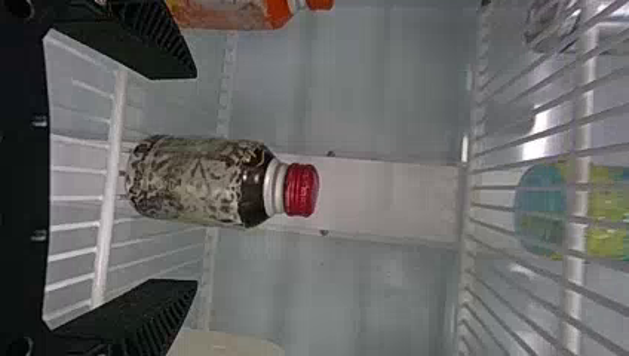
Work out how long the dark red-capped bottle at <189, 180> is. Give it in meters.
About 0.129 m.
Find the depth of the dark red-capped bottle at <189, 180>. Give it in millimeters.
The dark red-capped bottle at <189, 180> sits about 209 mm away.
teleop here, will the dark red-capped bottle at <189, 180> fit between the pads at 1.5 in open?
No.
